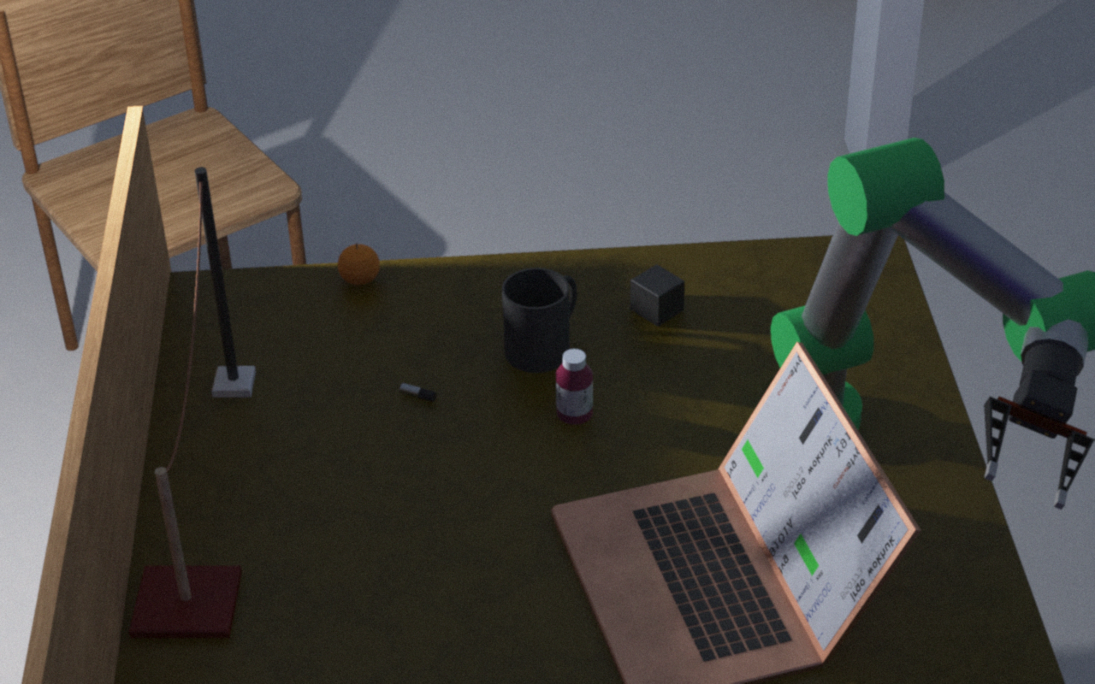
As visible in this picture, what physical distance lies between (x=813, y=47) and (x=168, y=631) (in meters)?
3.213

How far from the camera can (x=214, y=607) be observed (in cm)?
232.1

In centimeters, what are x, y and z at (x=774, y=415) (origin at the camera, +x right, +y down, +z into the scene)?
(28.5, 9.3, 241.2)

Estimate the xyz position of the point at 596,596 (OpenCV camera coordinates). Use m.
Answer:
(0.060, 0.308, 2.328)

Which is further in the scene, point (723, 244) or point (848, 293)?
point (723, 244)

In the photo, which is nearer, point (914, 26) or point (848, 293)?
point (848, 293)

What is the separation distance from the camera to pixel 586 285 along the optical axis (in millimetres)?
2824

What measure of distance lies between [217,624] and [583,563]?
1.471 ft

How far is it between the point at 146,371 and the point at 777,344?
0.849 metres

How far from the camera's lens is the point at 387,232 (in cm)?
446.5

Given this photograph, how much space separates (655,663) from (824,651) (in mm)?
197

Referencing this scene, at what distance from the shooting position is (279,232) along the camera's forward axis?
4.470 metres

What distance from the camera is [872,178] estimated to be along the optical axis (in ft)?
7.128

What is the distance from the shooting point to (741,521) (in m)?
2.424

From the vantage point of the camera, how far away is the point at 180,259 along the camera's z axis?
4397 millimetres

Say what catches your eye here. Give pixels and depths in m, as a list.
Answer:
- battery (417, 392): 2.627 m
- mug (537, 318): 2.612 m

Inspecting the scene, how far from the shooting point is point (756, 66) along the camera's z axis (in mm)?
5006

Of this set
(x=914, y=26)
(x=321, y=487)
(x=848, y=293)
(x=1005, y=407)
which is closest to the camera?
(x=1005, y=407)
